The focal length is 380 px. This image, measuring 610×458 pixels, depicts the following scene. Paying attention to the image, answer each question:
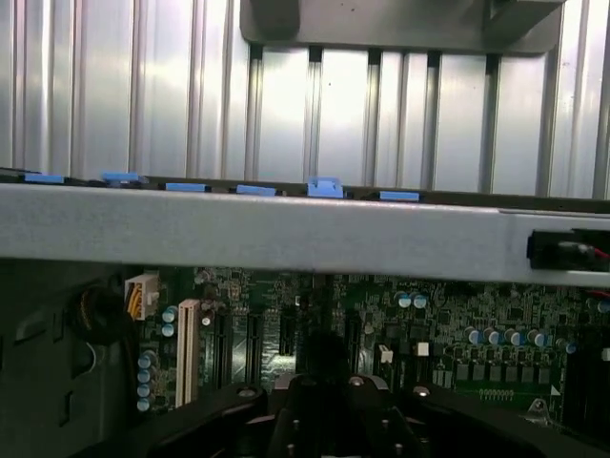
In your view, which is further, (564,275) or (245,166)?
(245,166)

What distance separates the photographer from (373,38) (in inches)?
9.48

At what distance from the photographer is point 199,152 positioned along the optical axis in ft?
0.81

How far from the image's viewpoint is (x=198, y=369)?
237mm

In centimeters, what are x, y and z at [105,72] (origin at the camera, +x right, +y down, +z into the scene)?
(-13.1, -10.6, 24.5)

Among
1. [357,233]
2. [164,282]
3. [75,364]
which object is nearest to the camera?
[357,233]

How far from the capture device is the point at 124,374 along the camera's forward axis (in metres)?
0.23

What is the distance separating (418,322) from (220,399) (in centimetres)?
16.9

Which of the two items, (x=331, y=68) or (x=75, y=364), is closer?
(x=75, y=364)

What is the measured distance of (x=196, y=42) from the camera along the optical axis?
0.801 ft

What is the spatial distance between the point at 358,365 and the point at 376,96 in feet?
0.57

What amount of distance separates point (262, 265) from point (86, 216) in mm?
42

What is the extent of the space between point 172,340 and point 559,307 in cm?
24.5

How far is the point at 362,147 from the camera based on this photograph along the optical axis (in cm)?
24.9

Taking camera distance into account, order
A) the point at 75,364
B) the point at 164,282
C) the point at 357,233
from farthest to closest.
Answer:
1. the point at 164,282
2. the point at 75,364
3. the point at 357,233

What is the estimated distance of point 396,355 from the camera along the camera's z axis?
0.23m

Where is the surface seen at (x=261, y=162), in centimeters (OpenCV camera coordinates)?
(-2.8, -4.7, 24.8)

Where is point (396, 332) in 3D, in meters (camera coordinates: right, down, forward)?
(0.057, 0.061, 0.232)

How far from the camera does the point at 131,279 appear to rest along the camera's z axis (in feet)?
0.71

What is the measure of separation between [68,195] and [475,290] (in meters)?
0.23

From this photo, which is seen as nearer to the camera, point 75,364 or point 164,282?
point 75,364

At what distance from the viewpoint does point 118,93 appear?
24.5 centimetres

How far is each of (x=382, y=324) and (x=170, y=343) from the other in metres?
0.13
